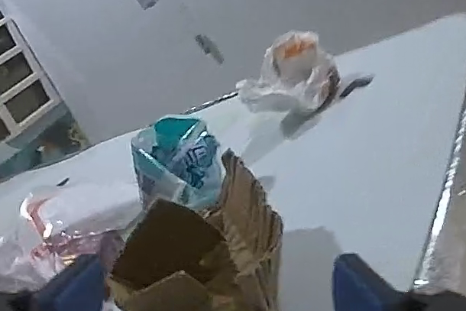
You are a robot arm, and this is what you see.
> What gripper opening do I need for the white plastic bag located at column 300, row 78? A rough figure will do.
7cm
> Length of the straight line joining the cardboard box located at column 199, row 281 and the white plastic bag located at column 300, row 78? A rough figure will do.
24cm
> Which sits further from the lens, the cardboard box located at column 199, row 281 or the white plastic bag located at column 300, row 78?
the white plastic bag
